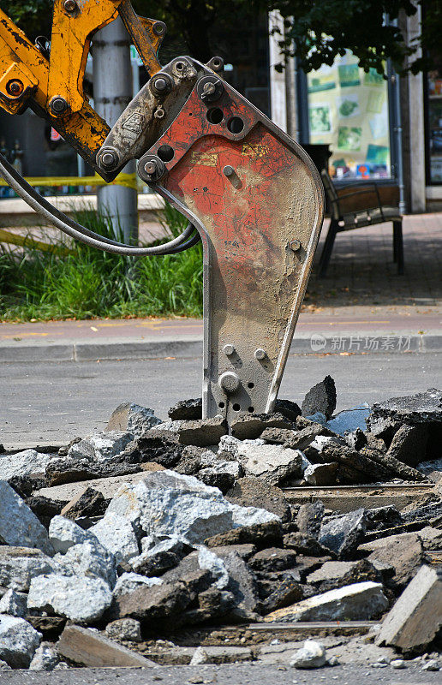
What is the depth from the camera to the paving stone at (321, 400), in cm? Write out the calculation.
Opposite edges: (327, 375), (327, 419)
True span across the line of sight ≈ 26.7 cm
Apparent span = 419 − 375 = 44 px
Focal length ≈ 1860 px
Depth = focal length × true span / apparent span = 1860 × 26.7 / 44 = 1128.7 cm
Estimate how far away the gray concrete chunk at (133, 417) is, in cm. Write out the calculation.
Opposite edges: (111, 414), (161, 422)
True span across the line of sight ≈ 29.3 cm
Apparent span = √((161 − 111)² + (422 − 414)²) = 51 px
Depth = focal length × true span / apparent span = 1860 × 29.3 / 51 = 1068.6 cm
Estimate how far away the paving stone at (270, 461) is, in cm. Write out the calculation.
Opposite edges: (237, 458), (303, 466)
True span across the line of sight ≈ 31.7 cm
Apparent span = √((303 − 237)² + (466 − 458)²) = 66 px
Depth = focal length × true span / apparent span = 1860 × 31.7 / 66 = 893.4 cm
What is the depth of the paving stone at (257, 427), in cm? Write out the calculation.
Opposite edges: (230, 428), (291, 422)
True span across the line of sight ≈ 30.6 cm
Apparent span = √((291 − 230)² + (428 − 422)²) = 61 px
Depth = focal length × true span / apparent span = 1860 × 30.6 / 61 = 933.0 cm
